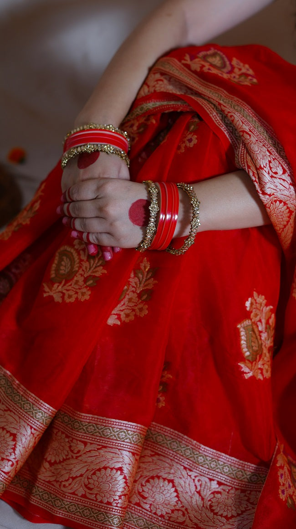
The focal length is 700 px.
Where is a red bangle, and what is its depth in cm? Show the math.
Location: (166, 216)
Edge pixels: (160, 249), (171, 182)
Size in pixels = √((171 − 160)² + (249 − 182)²) = 68 px
True size ≈ 6.9 cm
Distance from the camera = focal length × true size ÷ size in pixels = 700 × 6.9 ÷ 68 = 71.0 cm
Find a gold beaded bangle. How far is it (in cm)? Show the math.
Location: (192, 223)
Edge pixels: (181, 254), (191, 186)
Size in pixels = √((191 − 181)² + (254 − 186)²) = 69 px
True size ≈ 6.9 cm
Distance from the camera = focal length × true size ÷ size in pixels = 700 × 6.9 ÷ 69 = 70.0 cm
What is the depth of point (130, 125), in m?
0.802
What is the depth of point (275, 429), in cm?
73.7
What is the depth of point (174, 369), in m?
0.725
